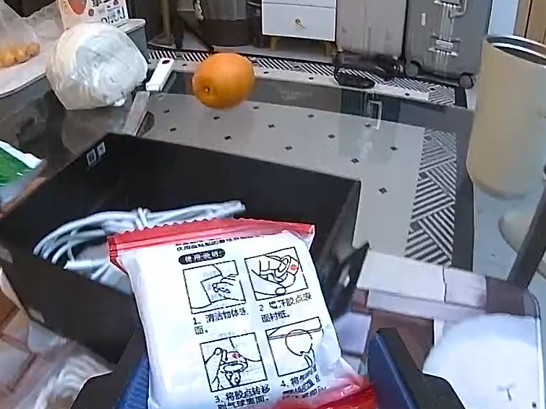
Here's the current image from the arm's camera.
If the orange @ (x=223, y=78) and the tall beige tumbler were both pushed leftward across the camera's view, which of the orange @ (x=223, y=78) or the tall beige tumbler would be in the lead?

The orange

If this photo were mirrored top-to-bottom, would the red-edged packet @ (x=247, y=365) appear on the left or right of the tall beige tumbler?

Left

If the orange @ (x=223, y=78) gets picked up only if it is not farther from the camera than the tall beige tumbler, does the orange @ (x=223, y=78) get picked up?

No

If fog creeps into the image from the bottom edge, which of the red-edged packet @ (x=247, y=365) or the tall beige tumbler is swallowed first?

The red-edged packet

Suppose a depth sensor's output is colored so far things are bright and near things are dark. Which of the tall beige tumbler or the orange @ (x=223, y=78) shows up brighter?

The orange

